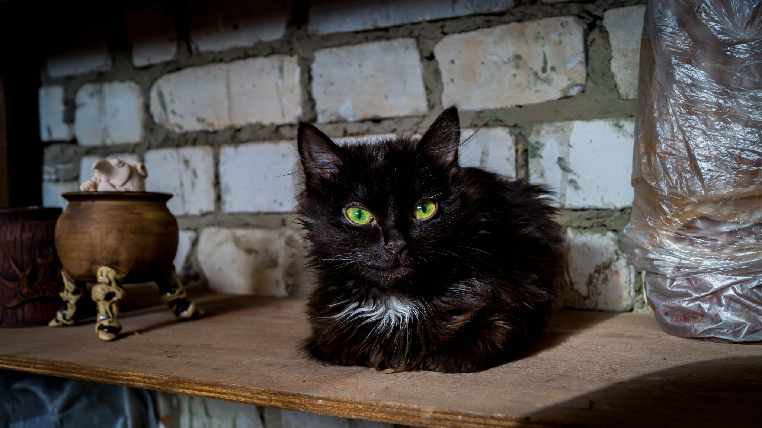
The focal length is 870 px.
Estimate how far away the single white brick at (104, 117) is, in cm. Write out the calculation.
Opposite edges: (75, 113), (143, 113)
True span ≈ 8.8 cm
Span in the image = 143 − 75 = 68 px
Depth = focal length × true span ÷ span in the image = 870 × 8.8 ÷ 68 = 112.6 cm
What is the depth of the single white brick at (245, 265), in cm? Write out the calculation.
Opposite edges: (198, 260), (304, 262)
True span ≈ 12.8 cm
Span in the image = √((304 − 198)² + (262 − 260)²) = 106 px
Depth = focal length × true span ÷ span in the image = 870 × 12.8 ÷ 106 = 105.1 cm
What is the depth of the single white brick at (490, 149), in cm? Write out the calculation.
Opposite edges: (459, 152), (515, 152)
True span ≈ 6.1 cm
Span in the image = 515 − 459 = 56 px
Depth = focal length × true span ÷ span in the image = 870 × 6.1 ÷ 56 = 94.8 cm
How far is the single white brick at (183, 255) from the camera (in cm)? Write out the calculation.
Opposite edges: (188, 230), (180, 276)
True span ≈ 5.8 cm
Span in the image = √((188 − 180)² + (276 − 230)²) = 47 px
Depth = focal length × true span ÷ span in the image = 870 × 5.8 ÷ 47 = 107.4 cm
